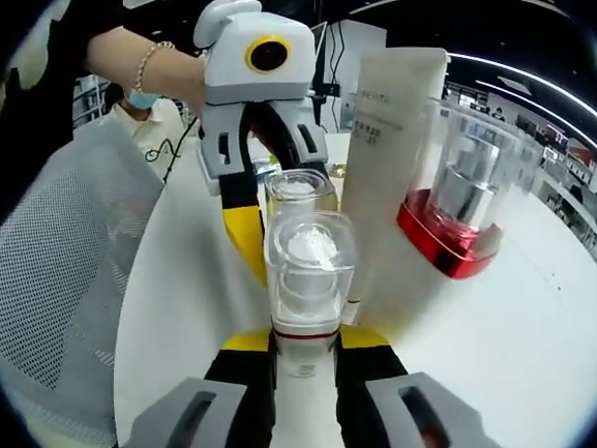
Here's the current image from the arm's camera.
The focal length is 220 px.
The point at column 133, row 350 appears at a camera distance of 12.7 centimetres.
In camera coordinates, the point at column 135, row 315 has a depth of 15.6 centimetres.
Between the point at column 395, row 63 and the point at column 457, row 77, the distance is 613.1 centimetres.
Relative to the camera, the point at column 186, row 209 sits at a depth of 30.1 centimetres.
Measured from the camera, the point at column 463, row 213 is 5.3 centimetres away.
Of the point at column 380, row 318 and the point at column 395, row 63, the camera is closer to the point at column 395, row 63.
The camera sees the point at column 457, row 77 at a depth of 332.4 centimetres.
